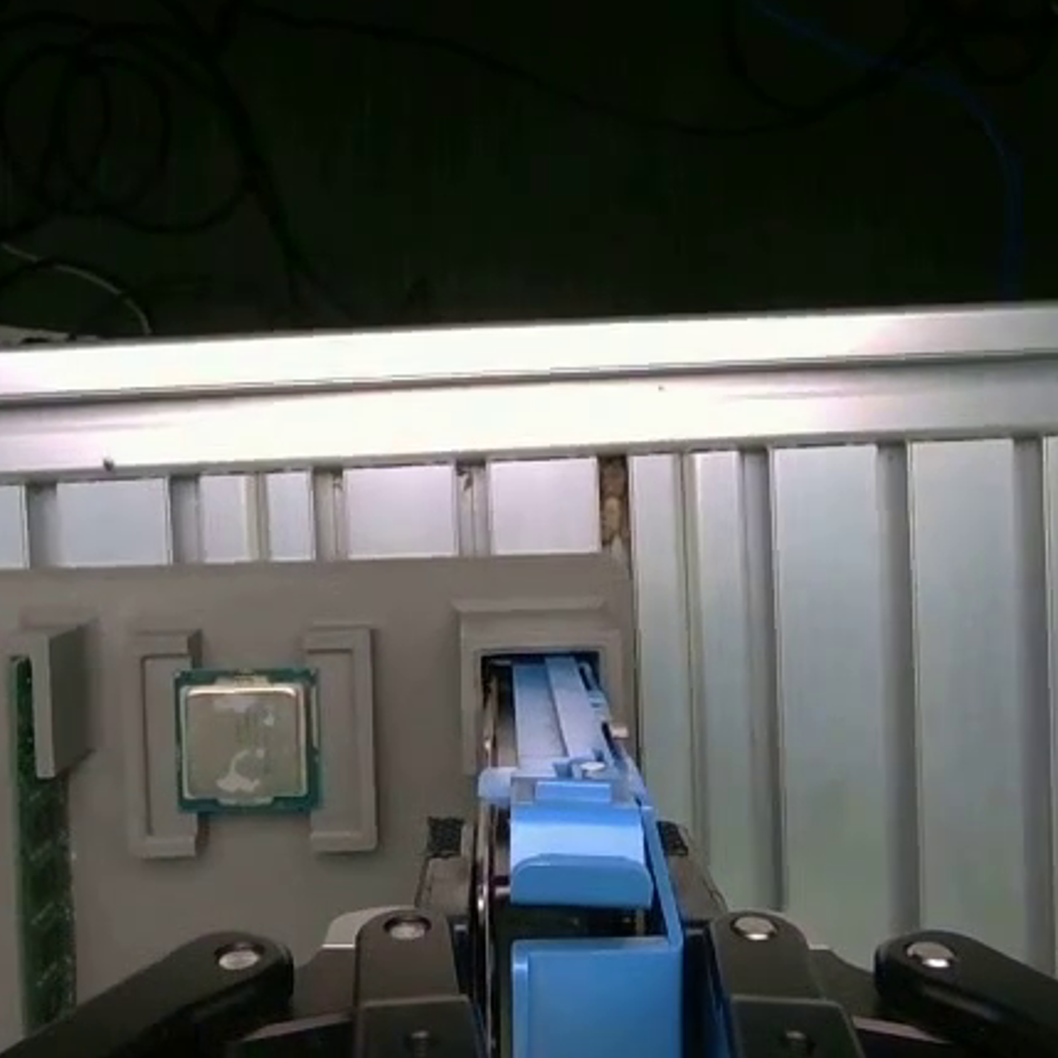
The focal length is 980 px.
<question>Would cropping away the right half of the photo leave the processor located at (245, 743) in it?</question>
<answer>yes</answer>
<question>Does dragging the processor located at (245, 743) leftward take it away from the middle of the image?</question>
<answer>yes</answer>
